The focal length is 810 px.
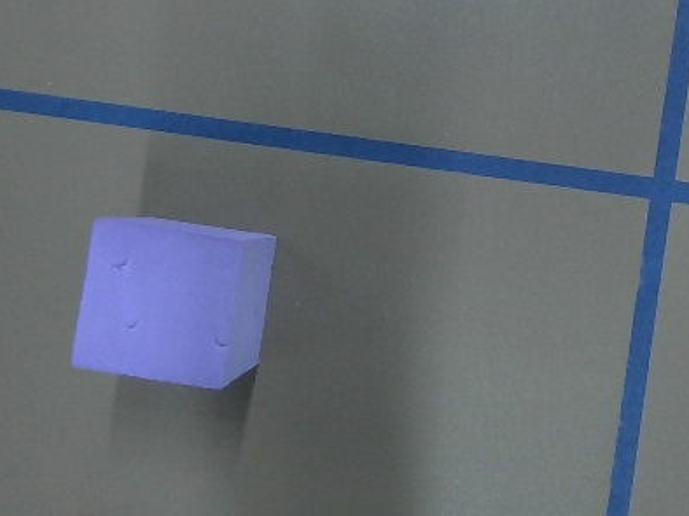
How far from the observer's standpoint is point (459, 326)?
1.237ft

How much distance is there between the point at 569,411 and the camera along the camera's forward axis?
372 millimetres

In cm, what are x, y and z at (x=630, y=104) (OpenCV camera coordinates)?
(13.3, -7.1, 36.0)

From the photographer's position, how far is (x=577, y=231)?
14.45 inches

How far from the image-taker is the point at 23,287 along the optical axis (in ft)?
1.329

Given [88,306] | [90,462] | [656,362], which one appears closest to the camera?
[88,306]

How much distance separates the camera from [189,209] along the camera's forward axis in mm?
392

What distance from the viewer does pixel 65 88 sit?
0.397 metres

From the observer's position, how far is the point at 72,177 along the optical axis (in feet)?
1.309

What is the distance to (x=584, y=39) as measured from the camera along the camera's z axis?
361 mm

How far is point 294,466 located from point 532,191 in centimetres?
17.0

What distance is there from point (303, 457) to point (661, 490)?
0.167 metres

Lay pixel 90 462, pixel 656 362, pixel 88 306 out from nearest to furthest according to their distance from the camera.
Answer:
1. pixel 88 306
2. pixel 656 362
3. pixel 90 462

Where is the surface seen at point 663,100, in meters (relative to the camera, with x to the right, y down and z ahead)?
(0.148, -0.073, 0.358)

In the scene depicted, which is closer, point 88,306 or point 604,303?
point 88,306

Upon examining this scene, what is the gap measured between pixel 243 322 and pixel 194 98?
114 mm

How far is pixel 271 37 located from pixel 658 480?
27.4cm

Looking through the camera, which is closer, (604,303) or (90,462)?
(604,303)

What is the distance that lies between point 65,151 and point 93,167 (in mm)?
16

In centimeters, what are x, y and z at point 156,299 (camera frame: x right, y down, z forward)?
(-7.4, 1.6, 33.3)

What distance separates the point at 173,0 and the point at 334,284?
15.6 cm

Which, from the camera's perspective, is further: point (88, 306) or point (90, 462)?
point (90, 462)

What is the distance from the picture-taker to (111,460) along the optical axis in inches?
15.87
